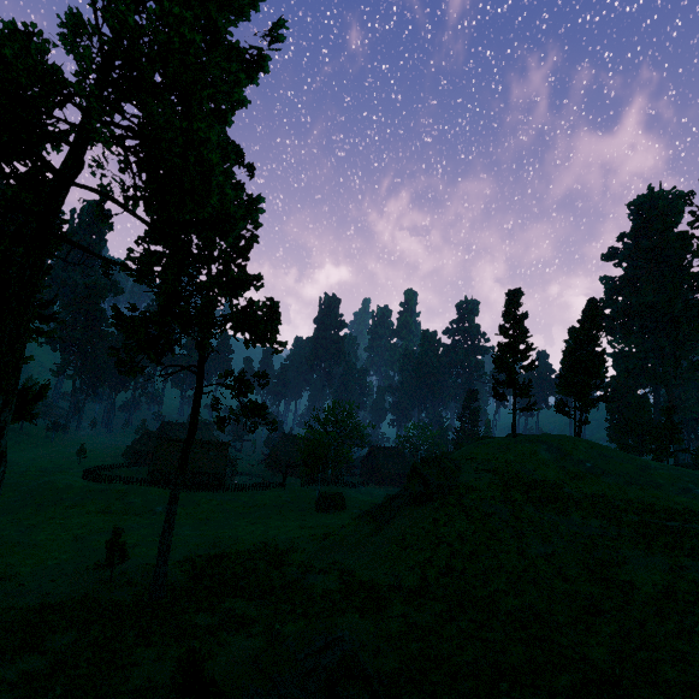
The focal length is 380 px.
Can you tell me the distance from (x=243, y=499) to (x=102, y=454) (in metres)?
40.8

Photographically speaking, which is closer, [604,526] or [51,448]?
[604,526]

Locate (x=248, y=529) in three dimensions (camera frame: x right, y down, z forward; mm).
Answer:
(-10743, 19114, 40394)

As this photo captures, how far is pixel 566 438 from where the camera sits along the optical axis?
41.2 m

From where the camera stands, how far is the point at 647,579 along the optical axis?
18565 millimetres

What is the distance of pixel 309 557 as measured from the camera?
28887 mm

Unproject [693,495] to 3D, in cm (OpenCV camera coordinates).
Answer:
(2740, 1160, 3115)

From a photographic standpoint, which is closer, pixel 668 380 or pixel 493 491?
pixel 493 491

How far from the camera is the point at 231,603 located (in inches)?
855

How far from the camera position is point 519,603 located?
17.9m

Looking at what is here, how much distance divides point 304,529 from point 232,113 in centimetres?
3510

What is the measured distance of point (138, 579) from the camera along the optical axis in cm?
2726

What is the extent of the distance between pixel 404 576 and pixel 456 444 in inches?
1029

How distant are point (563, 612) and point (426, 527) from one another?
9467mm

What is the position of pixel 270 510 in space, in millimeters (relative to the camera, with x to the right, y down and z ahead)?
(-10648, 21519, 50999)

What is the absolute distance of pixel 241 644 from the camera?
17.2m

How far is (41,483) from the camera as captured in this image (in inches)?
1963

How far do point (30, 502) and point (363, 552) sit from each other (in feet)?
136

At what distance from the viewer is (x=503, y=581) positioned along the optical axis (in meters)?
19.5

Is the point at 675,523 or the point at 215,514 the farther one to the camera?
the point at 215,514

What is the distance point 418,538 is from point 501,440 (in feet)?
63.9

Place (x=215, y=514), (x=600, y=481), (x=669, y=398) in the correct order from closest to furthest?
(x=600, y=481), (x=215, y=514), (x=669, y=398)

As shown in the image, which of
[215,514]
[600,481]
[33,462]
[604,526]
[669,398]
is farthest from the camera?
[669,398]
